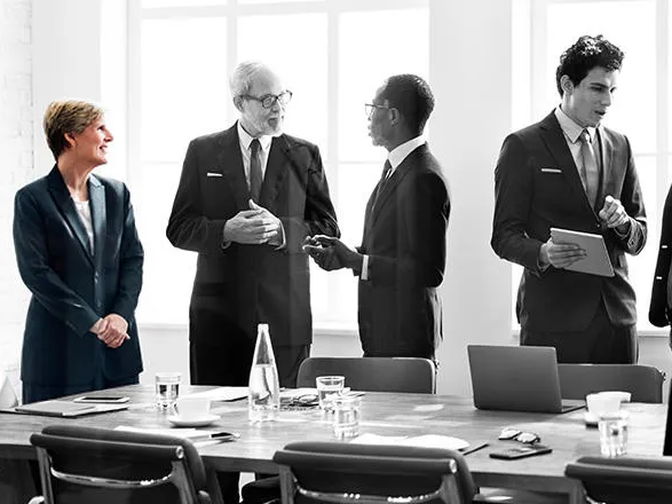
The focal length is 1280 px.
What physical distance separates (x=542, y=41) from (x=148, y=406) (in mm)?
3408

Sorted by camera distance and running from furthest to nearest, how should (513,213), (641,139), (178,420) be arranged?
(641,139) → (513,213) → (178,420)

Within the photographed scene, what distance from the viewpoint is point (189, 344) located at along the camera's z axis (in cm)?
682

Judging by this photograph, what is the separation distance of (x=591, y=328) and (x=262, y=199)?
66.4 inches

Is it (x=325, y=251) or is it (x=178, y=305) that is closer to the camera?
(x=325, y=251)

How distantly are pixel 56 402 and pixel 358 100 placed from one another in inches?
130

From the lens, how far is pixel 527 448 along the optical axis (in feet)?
10.8

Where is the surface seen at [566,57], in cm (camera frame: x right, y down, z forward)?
(99, -84, 553)

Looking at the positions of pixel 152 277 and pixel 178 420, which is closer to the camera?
pixel 178 420

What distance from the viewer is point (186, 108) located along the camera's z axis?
7491 millimetres

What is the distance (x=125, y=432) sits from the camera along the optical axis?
3.16m

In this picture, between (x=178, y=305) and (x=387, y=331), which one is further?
(x=178, y=305)

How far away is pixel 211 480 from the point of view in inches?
128

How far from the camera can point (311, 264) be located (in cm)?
722

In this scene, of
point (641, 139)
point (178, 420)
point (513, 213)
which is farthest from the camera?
point (641, 139)

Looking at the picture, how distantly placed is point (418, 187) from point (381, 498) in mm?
2995

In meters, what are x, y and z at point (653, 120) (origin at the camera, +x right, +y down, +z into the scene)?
(1.62, -0.67, 6.56)

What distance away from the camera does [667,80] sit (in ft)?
21.3

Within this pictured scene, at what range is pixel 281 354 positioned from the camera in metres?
6.06

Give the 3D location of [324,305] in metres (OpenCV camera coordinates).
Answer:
(-0.07, 0.30, 7.26)

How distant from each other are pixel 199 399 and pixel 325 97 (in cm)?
363

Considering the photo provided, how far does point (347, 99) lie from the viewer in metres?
7.17

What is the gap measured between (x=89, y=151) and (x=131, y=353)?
860 millimetres
